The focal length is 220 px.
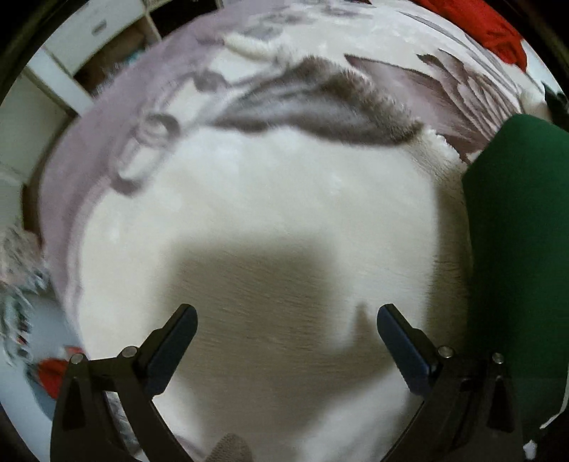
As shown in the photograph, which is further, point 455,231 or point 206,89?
point 206,89

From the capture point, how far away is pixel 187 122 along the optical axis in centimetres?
17.6

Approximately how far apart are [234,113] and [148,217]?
4.68 inches

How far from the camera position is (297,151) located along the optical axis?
153 mm

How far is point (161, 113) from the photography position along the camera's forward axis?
18.4 cm

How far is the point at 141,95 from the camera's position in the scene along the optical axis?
0.199 m

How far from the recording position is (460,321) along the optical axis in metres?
0.119

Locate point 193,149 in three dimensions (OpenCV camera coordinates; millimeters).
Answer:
(-80, -80, 166)

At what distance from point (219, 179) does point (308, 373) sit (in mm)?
150

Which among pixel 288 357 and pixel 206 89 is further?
pixel 206 89

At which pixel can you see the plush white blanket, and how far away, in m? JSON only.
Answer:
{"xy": [267, 199], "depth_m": 0.147}

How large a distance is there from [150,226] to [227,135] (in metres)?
0.099

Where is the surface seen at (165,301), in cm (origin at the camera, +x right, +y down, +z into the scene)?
(-8.8, 4.4, 13.8)

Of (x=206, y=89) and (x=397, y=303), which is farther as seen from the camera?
(x=206, y=89)

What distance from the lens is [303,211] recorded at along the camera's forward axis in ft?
0.469

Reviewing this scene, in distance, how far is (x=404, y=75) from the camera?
168 millimetres

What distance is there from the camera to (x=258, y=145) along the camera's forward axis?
0.158 metres

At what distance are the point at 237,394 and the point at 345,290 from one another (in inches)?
4.11
